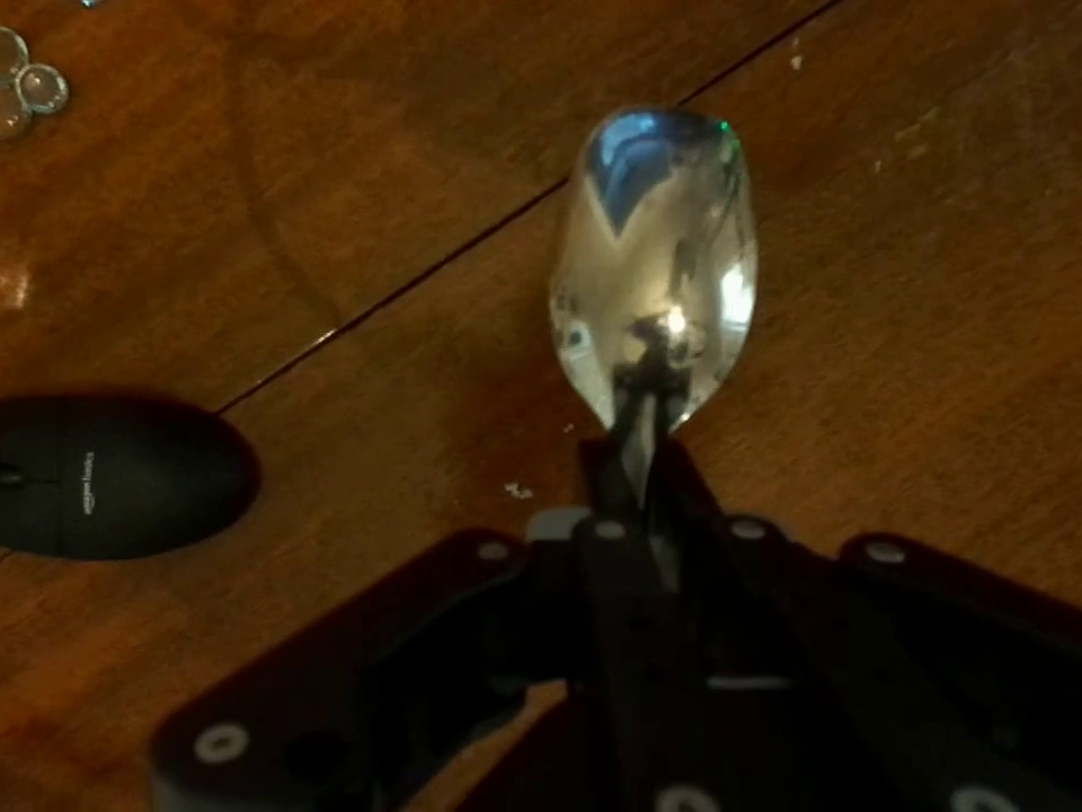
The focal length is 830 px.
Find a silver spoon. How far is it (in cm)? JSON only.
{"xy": [655, 259], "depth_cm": 15.5}
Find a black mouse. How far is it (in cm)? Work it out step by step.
Pixel: (111, 477)
Endpoints: (110, 393), (110, 559)
Apparent size = 559 − 393 = 166 px
Physical size ≈ 6.1 cm
Depth = focal length × physical size ÷ apparent size = 830 × 6.1 ÷ 166 = 30.5 cm
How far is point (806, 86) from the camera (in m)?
0.316
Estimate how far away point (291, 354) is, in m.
0.323
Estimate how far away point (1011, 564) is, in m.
0.323
